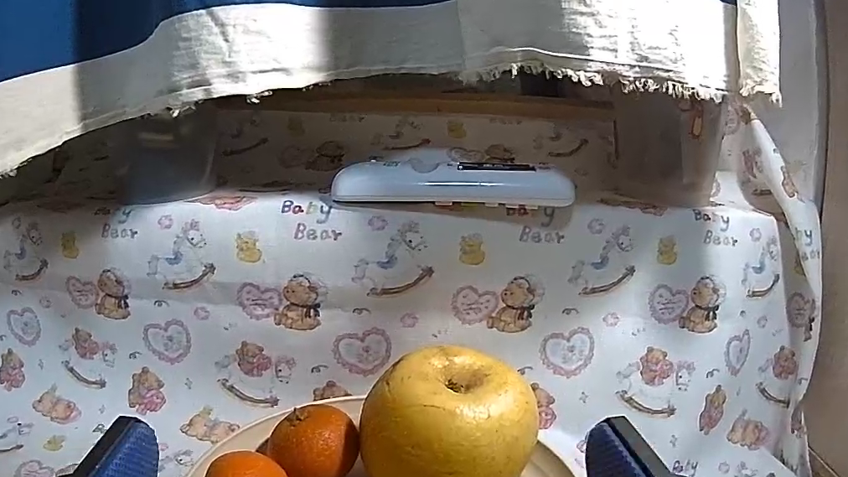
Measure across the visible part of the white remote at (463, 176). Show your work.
Real span ≈ 13.4 cm
Endpoints: (336, 174), (569, 178)
Apparent span = √((569 − 336)² + (178 − 174)²) = 233 px
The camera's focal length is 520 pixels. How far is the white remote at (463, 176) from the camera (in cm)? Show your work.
Distance = focal length × real span ÷ apparent span = 520 × 13.4 ÷ 233 = 29.9 cm
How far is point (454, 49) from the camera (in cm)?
30.3
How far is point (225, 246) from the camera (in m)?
0.30
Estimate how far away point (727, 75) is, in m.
0.21
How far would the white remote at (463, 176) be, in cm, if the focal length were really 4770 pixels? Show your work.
Distance = focal length × real span ÷ apparent span = 4770 × 13.4 ÷ 233 = 274.3 cm
